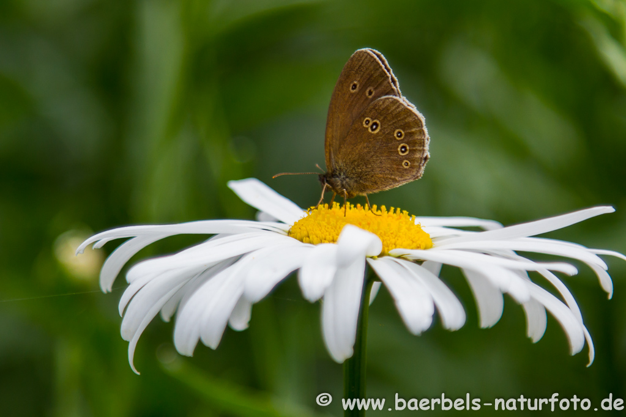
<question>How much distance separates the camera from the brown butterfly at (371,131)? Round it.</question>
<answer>~6 inches</answer>
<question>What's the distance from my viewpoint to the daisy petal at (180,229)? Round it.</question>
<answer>~5 inches</answer>
